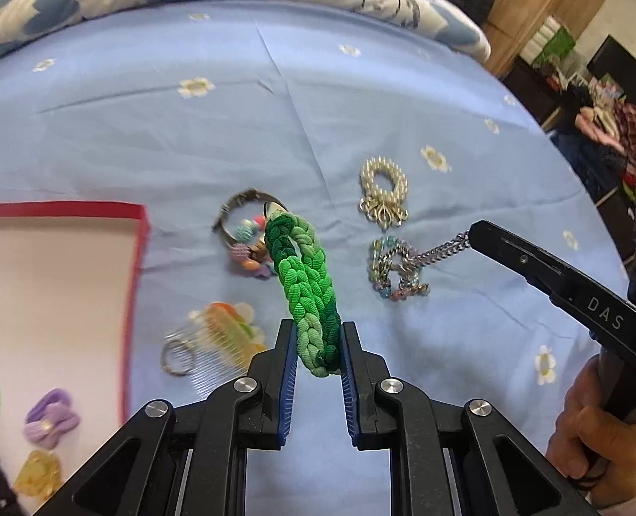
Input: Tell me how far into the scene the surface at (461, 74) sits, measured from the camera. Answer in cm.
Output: about 65.8 cm
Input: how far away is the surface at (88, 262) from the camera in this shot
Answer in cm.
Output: about 17.7 cm
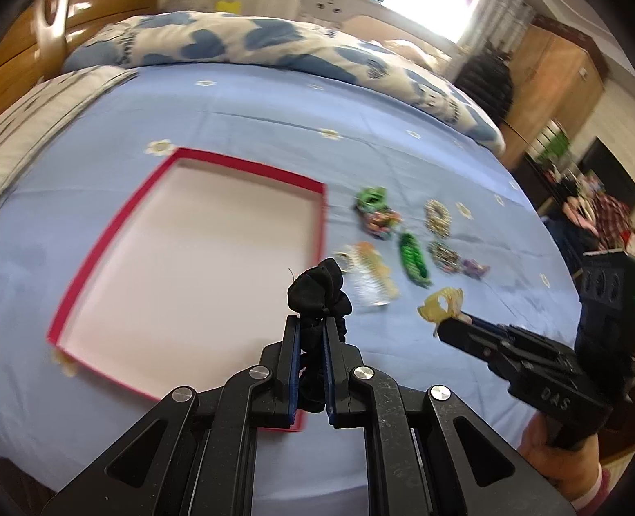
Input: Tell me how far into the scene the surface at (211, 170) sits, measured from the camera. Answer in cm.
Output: about 30.5 cm
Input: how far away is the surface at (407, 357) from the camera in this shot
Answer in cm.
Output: about 23.3 cm
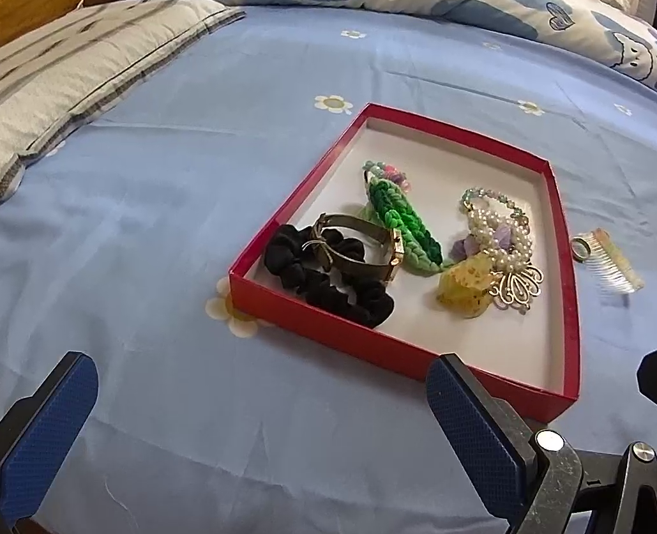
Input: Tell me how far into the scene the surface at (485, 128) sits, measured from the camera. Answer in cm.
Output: about 44.4 cm
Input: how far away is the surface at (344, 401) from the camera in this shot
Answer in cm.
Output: about 19.8 cm
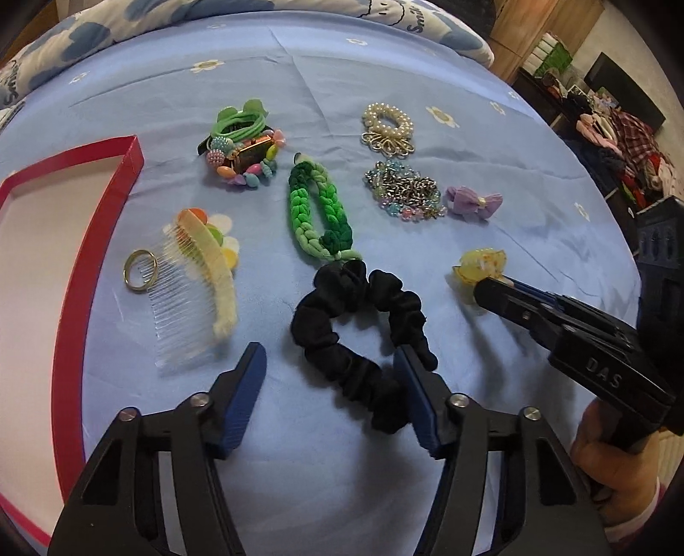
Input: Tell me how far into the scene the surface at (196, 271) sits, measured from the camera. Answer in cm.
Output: about 12.9 cm
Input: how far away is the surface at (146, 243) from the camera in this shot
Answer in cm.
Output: about 13.2 cm
